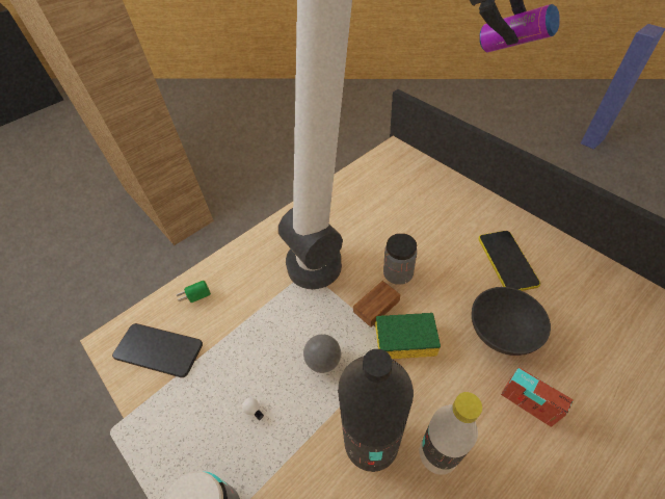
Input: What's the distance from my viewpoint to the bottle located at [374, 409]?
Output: The distance from the camera to the bottle located at [374, 409] is 44.3cm.
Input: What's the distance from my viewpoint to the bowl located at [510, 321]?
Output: The distance from the camera to the bowl located at [510, 321] is 77.6cm.
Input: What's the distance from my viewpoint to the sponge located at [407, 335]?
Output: The distance from the camera to the sponge located at [407, 335] is 73.1cm.
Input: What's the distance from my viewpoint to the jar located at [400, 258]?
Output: The distance from the camera to the jar located at [400, 258] is 77.5cm.
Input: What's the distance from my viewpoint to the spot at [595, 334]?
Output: The distance from the camera to the spot at [595, 334] is 75.6cm.
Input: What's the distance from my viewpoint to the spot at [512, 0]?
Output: The distance from the camera to the spot at [512, 0] is 77.3cm.
